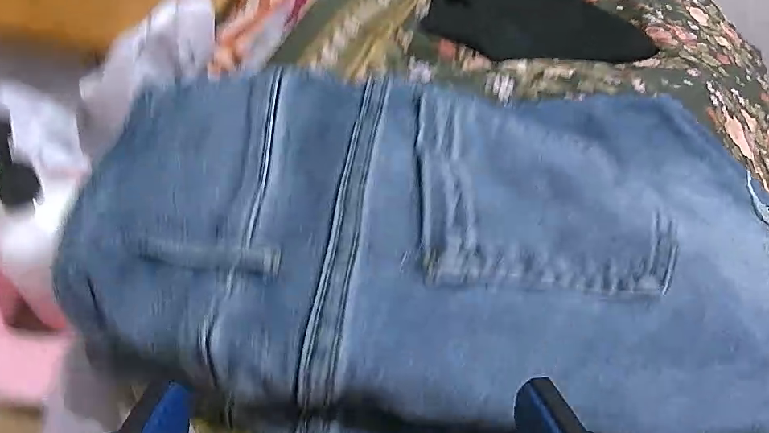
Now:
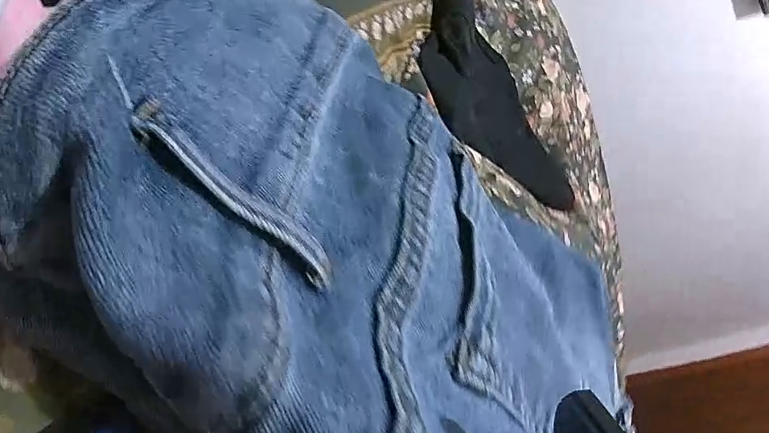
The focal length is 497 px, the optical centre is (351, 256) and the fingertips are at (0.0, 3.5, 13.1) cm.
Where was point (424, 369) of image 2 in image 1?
[377, 292]
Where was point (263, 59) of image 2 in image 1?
[214, 150]
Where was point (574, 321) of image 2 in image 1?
[647, 162]
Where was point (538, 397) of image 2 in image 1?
[580, 254]
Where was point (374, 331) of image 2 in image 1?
[316, 285]
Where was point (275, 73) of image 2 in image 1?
[227, 153]
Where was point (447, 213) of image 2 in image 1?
[398, 162]
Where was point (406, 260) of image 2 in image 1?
[346, 223]
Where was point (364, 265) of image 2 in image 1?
[316, 243]
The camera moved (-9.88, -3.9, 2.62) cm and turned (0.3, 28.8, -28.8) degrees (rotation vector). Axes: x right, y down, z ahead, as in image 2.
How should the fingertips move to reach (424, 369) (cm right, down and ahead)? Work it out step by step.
Match in image 1: (377, 292)
Lens distortion: small
Corrected for the turn = (377, 292) rotated by (-0.3, -28.8, 28.8) degrees = (97, 240)
Disparity in x = 97 - 424 = -327 px
Pixels from centre = 97 - 351 = -254 px
Depth = (focal length * move right - pixels from centre * move ahead) / disparity = (497 * (-9.88) - (-254) * 2.62) / (-327) = (-4910.36 - (-665.48)) / (-327) = -4244.88 / (-327) = 13.0 cm
Right of the camera = (x - centre x) * depth / focal length = (424 - 351) * 13.0 / 497 = 1.9 cm
Down from the camera = (y - centre y) * depth / focal length = (369 - 256) * 13.0 / 497 = 3.0 cm
Offset = (right, down, depth) - fingertips = (1.9, 3.0, 13.0) - (0.0, 3.5, 13.1) = (1.9, -0.5, -0.1) cm
Would closing now pinch that exact spot? yes
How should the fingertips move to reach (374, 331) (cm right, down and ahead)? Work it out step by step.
Match in image 1: (316, 285)
Lens distortion: small
Corrected for the turn = (316, 285) rotated by (-0.3, -28.8, 28.8) degrees = (29, 198)
Disparity in x = 29 - 374 = -345 px
Pixels from centre = 29 - 351 = -322 px
Depth = (focal length * move right - pixels from centre * move ahead) / disparity = (497 * (-9.88) - (-322) * 2.62) / (-345) = (-4910.36 - (-843.64)) / (-345) = -4066.72 / (-345) = 11.8 cm
Right of the camera = (x - centre x) * depth / focal length = (374 - 351) * 11.8 / 497 = 0.5 cm
Down from the camera = (y - centre y) * depth / focal length = (331 - 256) * 11.8 / 497 = 1.8 cm
Offset = (right, down, depth) - fingertips = (0.5, 1.8, 11.8) - (0.0, 3.5, 13.1) = (0.5, -1.7, -1.3) cm
Would closing now pinch that exact spot? no
